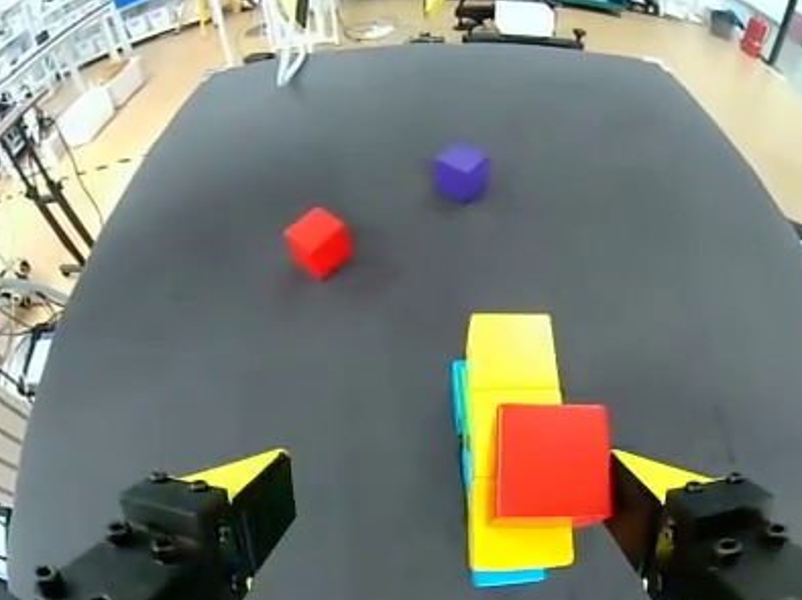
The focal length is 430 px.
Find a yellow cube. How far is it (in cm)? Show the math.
Position in the image: (511, 346)
Opposite edges: (466, 353), (552, 351)
Size in pixels = sqrt((552 - 466)**2 + (353 - 351)**2) = 86 px
Real size ~ 3.0 cm
Depth = focal length * real size / size in pixels = 430 * 3.0 / 86 = 15.0 cm
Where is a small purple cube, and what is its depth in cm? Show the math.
Position in the image: (461, 169)
Opposite edges: (434, 172), (489, 172)
Size in pixels = 489 - 434 = 55 px
Real size ~ 4.1 cm
Depth = focal length * real size / size in pixels = 430 * 4.1 / 55 = 32.1 cm
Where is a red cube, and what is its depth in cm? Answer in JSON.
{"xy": [316, 238], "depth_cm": 25.9}
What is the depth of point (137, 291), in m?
0.266
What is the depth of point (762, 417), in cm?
22.0
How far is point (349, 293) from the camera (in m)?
0.268
